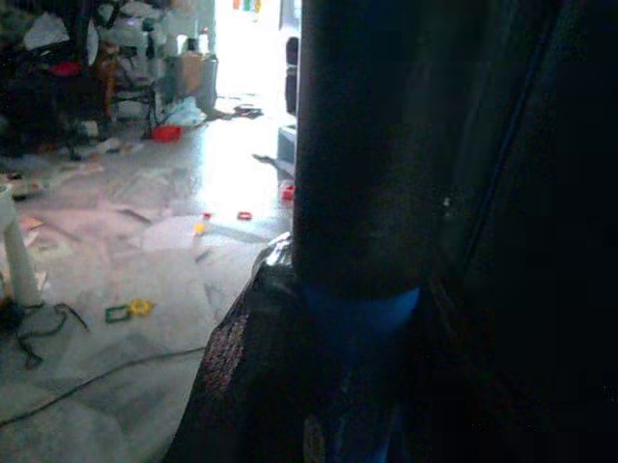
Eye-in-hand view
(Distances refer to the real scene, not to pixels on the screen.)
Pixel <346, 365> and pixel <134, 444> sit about 38.6 inches from each other.
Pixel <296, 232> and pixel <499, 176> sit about 29.0 inches from each other.
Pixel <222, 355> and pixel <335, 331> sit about 0.8 inches from each other.
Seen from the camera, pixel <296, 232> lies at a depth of 2.6 inches.
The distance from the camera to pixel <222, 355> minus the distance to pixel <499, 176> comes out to -25.5 inches.
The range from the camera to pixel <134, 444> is 33.7 inches.
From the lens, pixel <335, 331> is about 2.7 inches away.
